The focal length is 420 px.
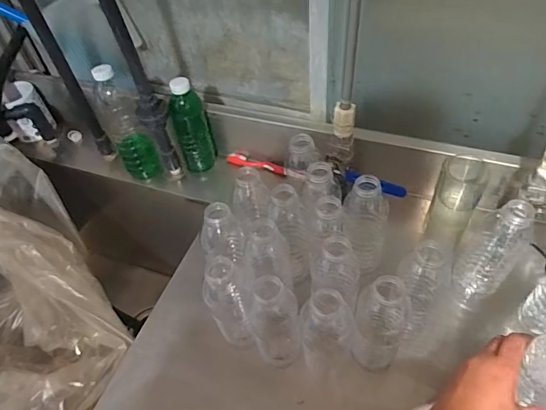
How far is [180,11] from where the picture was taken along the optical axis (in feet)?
2.513

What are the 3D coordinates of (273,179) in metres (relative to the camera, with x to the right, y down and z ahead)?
(0.002, -0.048, 0.776)

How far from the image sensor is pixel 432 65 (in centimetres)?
64.7

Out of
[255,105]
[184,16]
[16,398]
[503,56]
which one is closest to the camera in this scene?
[16,398]

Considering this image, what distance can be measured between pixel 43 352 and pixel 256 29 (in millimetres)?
629

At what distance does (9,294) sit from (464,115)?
827 millimetres

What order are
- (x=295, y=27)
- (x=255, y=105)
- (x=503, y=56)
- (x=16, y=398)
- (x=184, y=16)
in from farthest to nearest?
(x=255, y=105)
(x=184, y=16)
(x=295, y=27)
(x=503, y=56)
(x=16, y=398)

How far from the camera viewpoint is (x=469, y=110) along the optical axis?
0.662 m

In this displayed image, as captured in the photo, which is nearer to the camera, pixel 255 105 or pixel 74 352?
pixel 74 352

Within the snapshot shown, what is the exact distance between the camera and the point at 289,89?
0.800 metres

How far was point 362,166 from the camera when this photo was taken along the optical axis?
740 mm

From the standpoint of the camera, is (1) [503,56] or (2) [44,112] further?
(2) [44,112]

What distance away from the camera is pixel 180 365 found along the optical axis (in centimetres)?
57.9

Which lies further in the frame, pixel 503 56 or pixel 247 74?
pixel 247 74

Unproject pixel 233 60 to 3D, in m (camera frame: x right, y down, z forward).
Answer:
(-0.076, -0.273, 0.788)

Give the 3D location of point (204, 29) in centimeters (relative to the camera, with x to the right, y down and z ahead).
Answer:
(-12.9, -33.2, 78.8)

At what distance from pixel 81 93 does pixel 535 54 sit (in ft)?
2.408

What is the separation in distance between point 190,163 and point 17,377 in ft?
1.393

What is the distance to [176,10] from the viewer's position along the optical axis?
76.8cm

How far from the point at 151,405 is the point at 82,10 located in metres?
0.691

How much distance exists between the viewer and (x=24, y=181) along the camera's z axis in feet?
2.571

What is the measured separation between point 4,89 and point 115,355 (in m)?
0.597

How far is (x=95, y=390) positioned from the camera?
0.591 m
